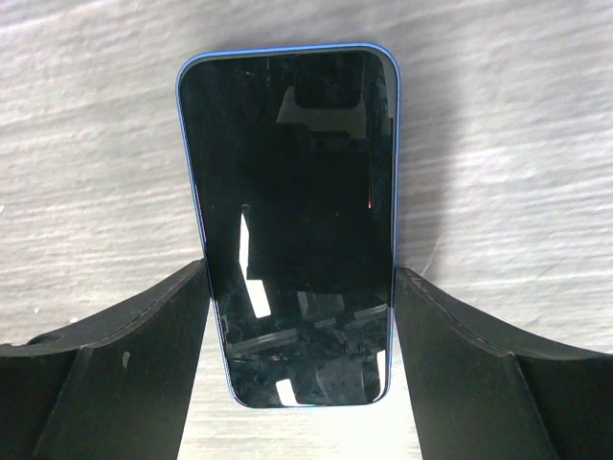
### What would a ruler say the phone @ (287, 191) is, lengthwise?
about 139 mm

